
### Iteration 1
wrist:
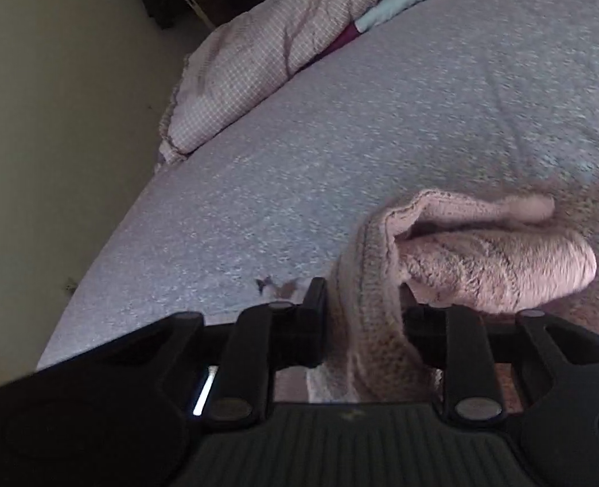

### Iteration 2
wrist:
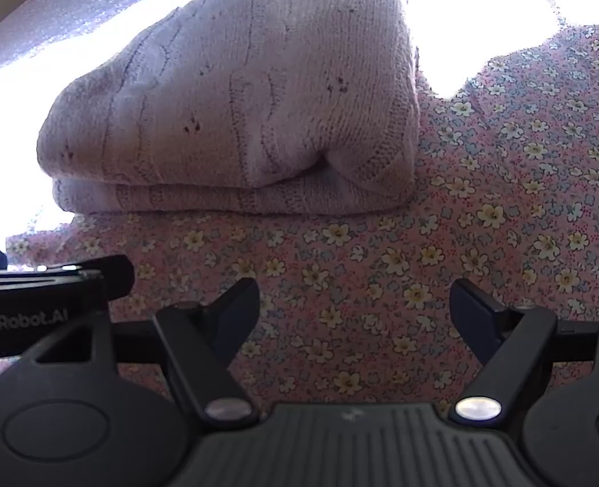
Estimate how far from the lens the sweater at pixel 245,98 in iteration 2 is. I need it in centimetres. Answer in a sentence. It's 16.0 centimeters away.
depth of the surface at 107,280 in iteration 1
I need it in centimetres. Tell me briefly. Looks like 77.8 centimeters.
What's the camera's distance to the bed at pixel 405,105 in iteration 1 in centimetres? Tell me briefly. Depth: 48.3 centimeters.
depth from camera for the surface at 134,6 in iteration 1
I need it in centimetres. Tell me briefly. Roughly 258.3 centimeters from the viewpoint.
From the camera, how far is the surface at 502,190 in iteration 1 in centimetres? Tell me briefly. About 29.1 centimeters.
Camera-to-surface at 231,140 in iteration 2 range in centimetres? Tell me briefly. Somewhere near 16.3 centimeters.
